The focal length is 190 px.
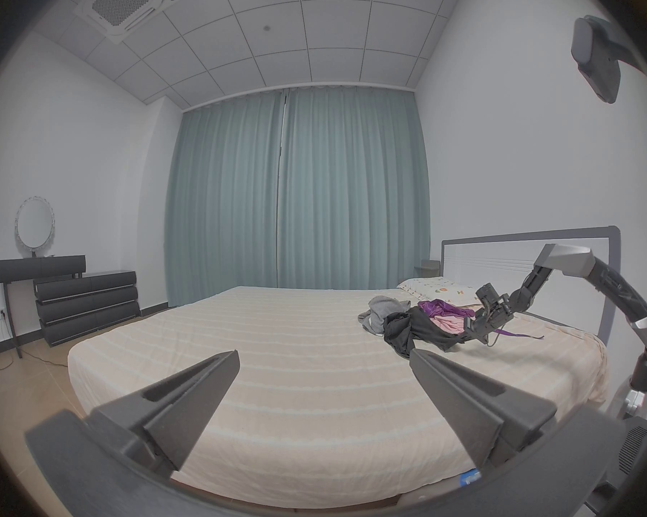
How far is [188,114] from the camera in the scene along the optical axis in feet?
6.528

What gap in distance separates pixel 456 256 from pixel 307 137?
1.973 meters

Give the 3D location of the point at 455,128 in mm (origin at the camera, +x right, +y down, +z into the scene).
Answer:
(1169, -1165, 1231)

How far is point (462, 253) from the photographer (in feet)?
4.229

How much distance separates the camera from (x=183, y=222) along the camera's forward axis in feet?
6.694

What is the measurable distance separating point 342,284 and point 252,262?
102.7 cm

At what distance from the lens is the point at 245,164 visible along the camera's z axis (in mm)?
1965

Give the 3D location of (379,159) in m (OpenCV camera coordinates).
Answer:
(0.628, -1.112, 1.902)

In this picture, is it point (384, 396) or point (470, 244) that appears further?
point (470, 244)

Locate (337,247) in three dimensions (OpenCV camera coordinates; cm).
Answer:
(15.0, -11.3, 195.8)

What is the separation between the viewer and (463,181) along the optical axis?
1.271 meters

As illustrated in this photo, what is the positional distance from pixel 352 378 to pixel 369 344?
0.668 ft

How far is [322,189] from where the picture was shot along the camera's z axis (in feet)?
6.370

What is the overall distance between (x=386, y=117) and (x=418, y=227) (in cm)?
141.1

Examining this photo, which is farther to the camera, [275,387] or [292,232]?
[292,232]

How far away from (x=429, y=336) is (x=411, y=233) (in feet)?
5.125

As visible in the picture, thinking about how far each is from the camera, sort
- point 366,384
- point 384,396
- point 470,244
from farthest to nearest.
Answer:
point 470,244 > point 366,384 > point 384,396

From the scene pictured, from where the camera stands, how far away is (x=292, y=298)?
1291 mm

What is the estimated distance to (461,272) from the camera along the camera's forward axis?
1.294 metres

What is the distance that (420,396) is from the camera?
1.111 ft

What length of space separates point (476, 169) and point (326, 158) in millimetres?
1477

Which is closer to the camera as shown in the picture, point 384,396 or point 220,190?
point 384,396

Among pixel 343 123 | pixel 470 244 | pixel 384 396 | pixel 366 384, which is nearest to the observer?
pixel 384 396
